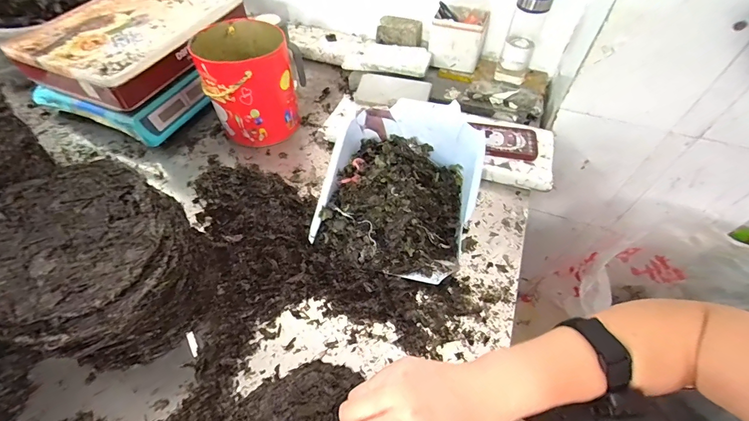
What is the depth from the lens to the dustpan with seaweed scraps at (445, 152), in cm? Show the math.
Opposite edges: (455, 100), (402, 277)
Actual size across the view ≈ 29.9 cm
Apparent size = √((455 − 402)² + (277 − 100)²) = 185 px
Focal length ≈ 340 px
Distance = focal length × actual size ÷ apparent size = 340 × 29.9 ÷ 185 = 55.0 cm
